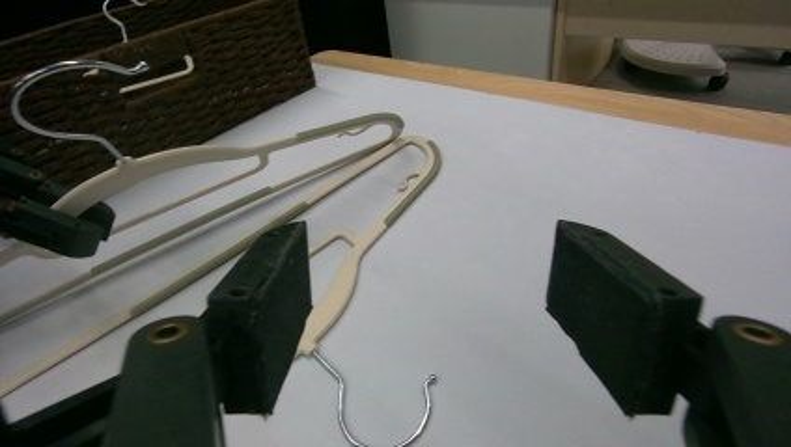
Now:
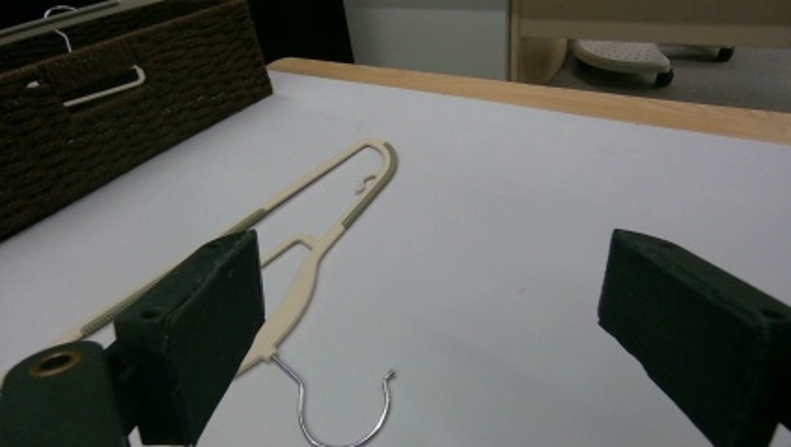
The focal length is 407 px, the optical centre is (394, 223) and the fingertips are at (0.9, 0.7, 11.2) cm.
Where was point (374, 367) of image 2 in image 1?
[412, 368]
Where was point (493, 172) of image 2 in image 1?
[539, 175]
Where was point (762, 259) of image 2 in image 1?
out of view
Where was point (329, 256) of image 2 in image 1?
[370, 253]
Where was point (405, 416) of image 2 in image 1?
[444, 421]
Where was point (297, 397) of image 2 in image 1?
[337, 395]
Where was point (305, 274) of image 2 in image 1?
[346, 271]
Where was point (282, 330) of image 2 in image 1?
[323, 326]
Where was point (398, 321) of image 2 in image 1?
[438, 323]
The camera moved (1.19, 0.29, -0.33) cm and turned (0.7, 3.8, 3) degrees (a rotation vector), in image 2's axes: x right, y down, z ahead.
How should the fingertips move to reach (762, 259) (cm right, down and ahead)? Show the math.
Same point in image 1: out of view, so can't triangulate
Depth ≈ 22.8 cm
Right of the camera ≈ 20.8 cm
Down from the camera ≈ 2.1 cm
Offset = (right, down, depth) − fingertips = (20.8, 2.1, 22.8) − (0.9, 0.7, 11.2) = (19.9, 1.4, 11.6) cm
Between the fingers? no
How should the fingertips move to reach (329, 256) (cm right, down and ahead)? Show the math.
Same point in image 1: (370, 253)
Lens distortion: small, but the parallax is too slight for a reliable depth
Depth ≈ 28.8 cm
Right of the camera = (x − centre x) × depth / focal length = (329 − 394) × 28.8 / 407 = -4.6 cm
Down from the camera = (y − centre y) × depth / focal length = (256 − 223) × 28.8 / 407 = 2.3 cm
Offset = (right, down, depth) − fingertips = (-4.6, 2.3, 28.8) − (0.9, 0.7, 11.2) = (-5.5, 1.6, 17.6) cm
Between the fingers? no
